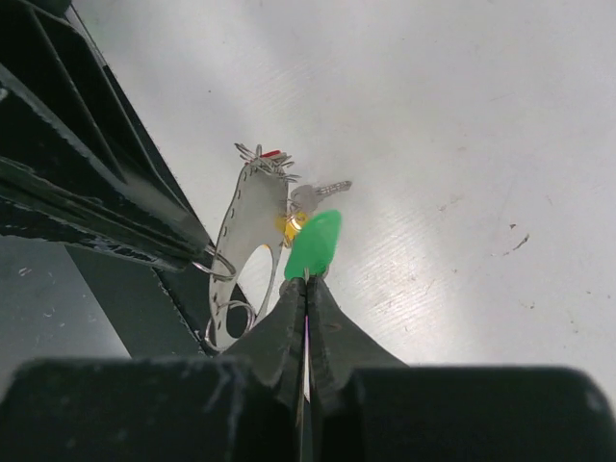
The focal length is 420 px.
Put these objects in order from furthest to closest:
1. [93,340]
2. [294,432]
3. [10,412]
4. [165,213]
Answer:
[93,340] > [165,213] > [294,432] > [10,412]

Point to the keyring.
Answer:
(218,268)

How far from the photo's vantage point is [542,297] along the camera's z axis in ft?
1.12

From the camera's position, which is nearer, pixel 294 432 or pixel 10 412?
pixel 10 412

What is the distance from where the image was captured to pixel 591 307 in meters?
0.34

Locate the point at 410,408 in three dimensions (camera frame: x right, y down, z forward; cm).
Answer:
(0.8, 1.3, 3.0)

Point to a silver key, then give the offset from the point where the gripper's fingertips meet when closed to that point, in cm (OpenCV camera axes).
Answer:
(316, 195), offset (0.7, -4.9, 21.0)

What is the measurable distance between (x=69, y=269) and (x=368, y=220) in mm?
282

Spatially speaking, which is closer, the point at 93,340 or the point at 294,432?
the point at 294,432

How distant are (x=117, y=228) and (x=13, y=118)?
0.123 ft

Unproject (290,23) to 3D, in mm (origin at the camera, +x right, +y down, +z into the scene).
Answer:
(-15, -175, 351)

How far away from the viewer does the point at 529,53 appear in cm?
33.1

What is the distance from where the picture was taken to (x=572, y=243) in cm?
33.5

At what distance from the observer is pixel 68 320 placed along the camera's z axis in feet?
1.29

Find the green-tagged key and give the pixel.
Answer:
(314, 243)

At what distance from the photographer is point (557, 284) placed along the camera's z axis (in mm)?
339

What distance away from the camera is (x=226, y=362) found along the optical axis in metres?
0.03

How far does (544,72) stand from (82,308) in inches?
17.90

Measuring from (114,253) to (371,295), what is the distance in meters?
0.27

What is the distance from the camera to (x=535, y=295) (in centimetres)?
34.2
